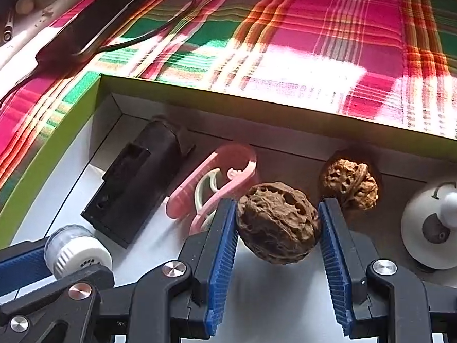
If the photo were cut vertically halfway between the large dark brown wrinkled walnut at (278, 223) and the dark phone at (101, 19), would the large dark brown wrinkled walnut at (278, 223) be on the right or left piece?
right

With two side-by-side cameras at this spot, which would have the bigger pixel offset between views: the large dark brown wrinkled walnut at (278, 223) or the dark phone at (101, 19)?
the large dark brown wrinkled walnut

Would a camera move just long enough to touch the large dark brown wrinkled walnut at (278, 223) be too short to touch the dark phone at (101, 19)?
yes

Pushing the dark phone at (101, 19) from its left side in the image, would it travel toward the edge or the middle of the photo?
the middle

